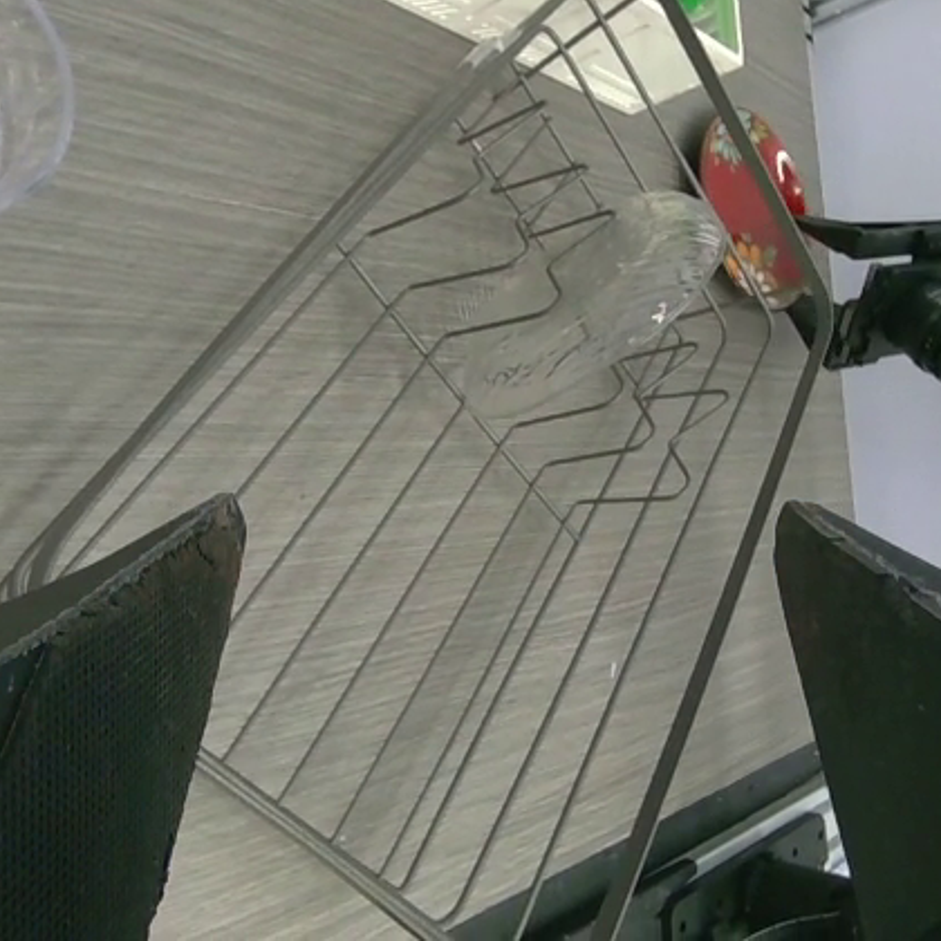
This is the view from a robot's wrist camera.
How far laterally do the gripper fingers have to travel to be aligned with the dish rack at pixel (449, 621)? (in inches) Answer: 1.5 to the left
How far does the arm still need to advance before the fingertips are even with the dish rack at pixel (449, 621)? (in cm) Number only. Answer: 11.3
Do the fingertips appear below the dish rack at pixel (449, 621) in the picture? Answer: no
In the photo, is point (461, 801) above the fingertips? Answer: no
